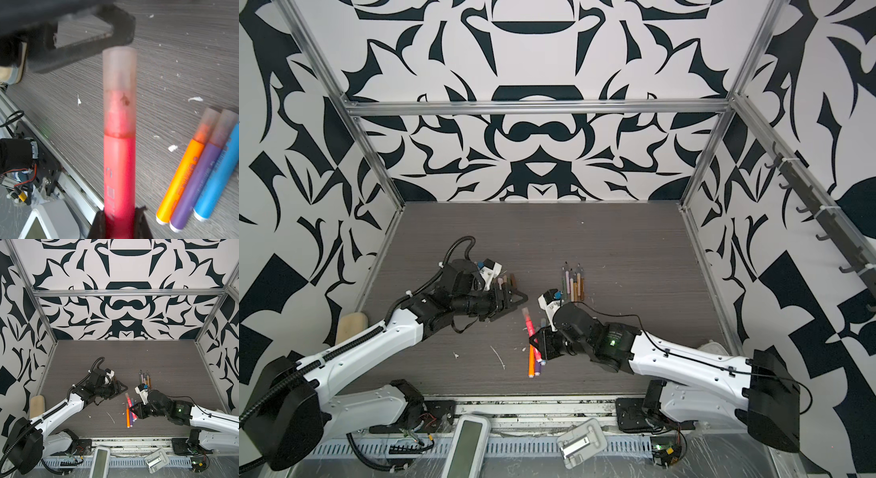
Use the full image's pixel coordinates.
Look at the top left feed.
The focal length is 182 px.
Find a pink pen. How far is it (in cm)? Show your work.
Position in the image: (120, 165)
Endpoints: (103, 161), (135, 161)
Span in pixels = 135 - 103 = 32 px
Physical span ~ 1.4 cm
Depth = focal length * physical span / span in pixels = 182 * 1.4 / 32 = 8.0 cm
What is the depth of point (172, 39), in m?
0.24
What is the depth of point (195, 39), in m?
0.22
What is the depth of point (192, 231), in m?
0.20
